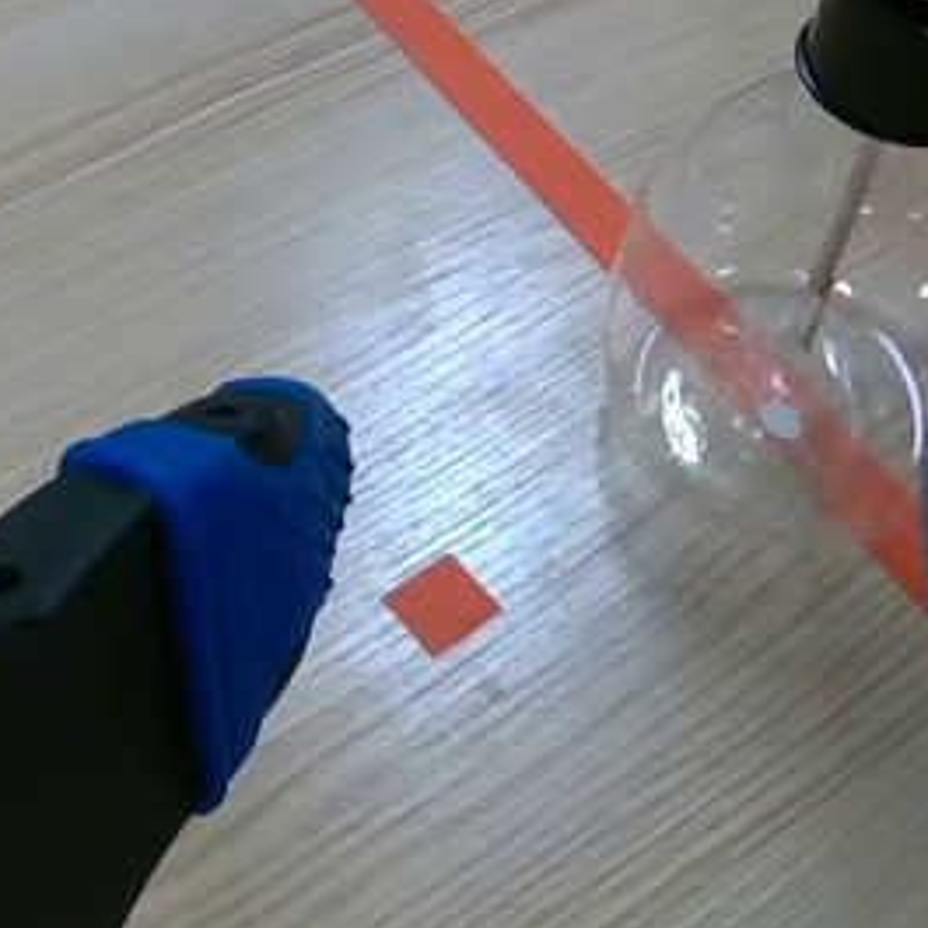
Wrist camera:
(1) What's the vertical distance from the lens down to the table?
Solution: Approximately 0.291 meters.
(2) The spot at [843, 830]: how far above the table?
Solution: Approximately 0.000 meters.
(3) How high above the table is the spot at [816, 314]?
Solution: Approximately 0.074 meters.
